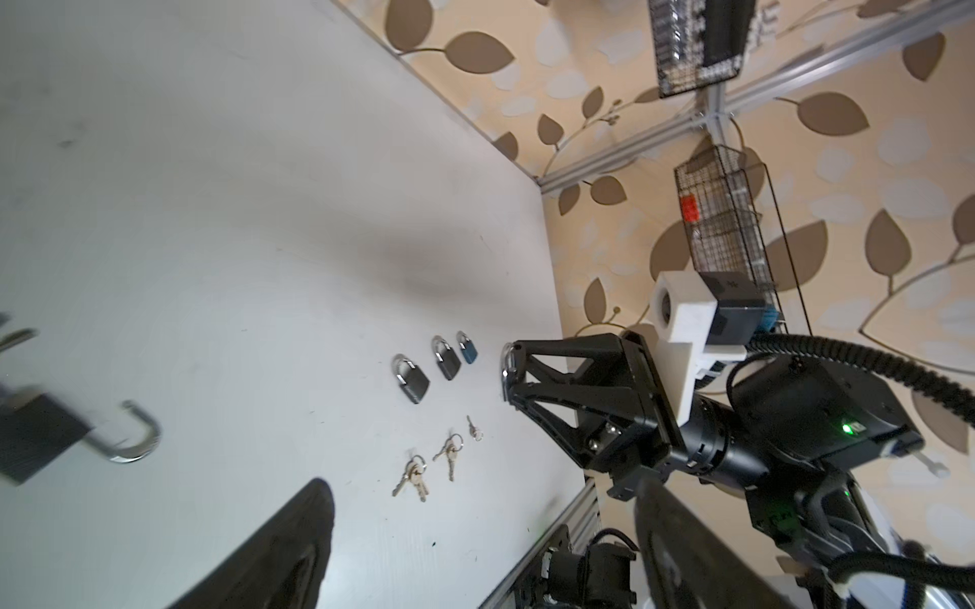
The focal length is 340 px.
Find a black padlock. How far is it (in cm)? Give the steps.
Location: (411, 377)
Opposite edges: (394, 359), (424, 395)
Apparent span = √((424 − 394)² + (395 − 359)²) = 47 px
Real span ≈ 5.3 cm
Distance = focal length × real span ÷ apparent span = 340 × 5.3 ÷ 47 = 38.3 cm
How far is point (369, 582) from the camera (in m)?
0.314
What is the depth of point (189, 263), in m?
0.248
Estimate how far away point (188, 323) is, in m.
0.241
